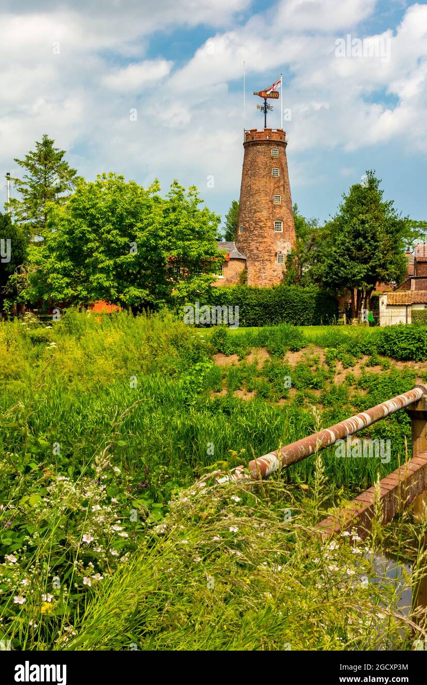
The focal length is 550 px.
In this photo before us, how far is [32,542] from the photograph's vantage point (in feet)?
7.95

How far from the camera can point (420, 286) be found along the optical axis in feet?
204

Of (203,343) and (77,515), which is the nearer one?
(77,515)

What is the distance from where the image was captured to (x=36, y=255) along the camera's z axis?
3265 cm

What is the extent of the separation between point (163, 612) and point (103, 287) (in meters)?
31.2

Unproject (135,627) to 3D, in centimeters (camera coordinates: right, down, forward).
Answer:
(-31, 113, 218)

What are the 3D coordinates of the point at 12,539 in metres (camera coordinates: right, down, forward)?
(-1.04, 1.02, 2.84)

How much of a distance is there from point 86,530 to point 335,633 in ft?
3.99

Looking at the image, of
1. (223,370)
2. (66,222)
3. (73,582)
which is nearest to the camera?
(73,582)

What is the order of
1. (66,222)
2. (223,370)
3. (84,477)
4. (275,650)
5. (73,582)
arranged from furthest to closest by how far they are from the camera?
(66,222)
(223,370)
(84,477)
(73,582)
(275,650)

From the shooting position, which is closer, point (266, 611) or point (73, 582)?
point (266, 611)

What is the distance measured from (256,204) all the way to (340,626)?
53025 mm

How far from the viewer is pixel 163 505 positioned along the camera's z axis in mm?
3616

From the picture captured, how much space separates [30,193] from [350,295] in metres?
29.7

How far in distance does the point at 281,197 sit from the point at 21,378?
46.1 metres

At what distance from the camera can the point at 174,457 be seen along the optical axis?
655cm

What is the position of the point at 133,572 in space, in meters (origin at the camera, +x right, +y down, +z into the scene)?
(-0.35, 1.00, 2.38)

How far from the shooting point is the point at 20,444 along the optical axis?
236 inches

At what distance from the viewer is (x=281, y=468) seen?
2915 mm

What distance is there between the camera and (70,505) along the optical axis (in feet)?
8.14

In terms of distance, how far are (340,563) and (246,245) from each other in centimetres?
5260

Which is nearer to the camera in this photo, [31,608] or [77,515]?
[31,608]
